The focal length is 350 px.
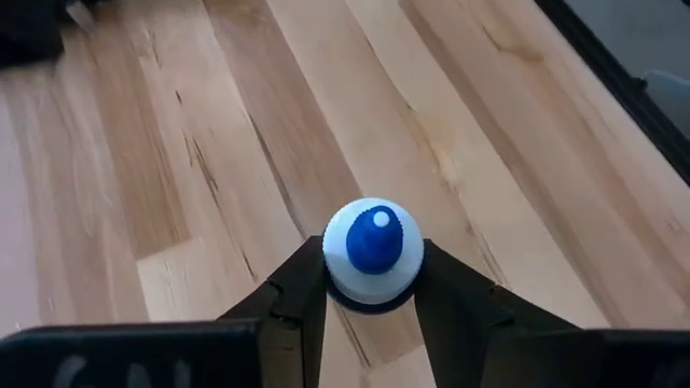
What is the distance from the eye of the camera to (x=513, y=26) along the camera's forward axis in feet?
0.83

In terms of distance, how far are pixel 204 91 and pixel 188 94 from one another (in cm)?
1.1

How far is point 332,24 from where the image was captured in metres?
0.25

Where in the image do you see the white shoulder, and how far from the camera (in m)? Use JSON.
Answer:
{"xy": [336, 259], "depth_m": 0.090}

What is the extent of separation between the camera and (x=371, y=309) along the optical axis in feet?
0.32

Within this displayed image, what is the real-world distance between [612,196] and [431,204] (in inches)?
4.31

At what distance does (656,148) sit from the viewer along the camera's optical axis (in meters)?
0.22

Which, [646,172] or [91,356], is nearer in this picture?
[91,356]

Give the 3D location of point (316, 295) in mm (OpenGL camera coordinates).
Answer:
(-6, -19, -69)

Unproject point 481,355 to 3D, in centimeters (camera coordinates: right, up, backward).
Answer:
(2.5, -2.9, -6.4)

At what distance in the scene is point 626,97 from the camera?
0.23 meters

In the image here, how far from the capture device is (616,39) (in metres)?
0.27

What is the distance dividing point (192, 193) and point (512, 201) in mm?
190

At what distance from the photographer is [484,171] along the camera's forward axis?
212 millimetres

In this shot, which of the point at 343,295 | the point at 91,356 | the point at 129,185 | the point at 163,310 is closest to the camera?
the point at 91,356

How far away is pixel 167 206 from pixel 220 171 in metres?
0.04

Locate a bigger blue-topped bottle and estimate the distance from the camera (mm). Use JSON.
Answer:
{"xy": [375, 243], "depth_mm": 80}

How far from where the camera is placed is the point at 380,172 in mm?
212

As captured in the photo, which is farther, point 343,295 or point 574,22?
point 574,22
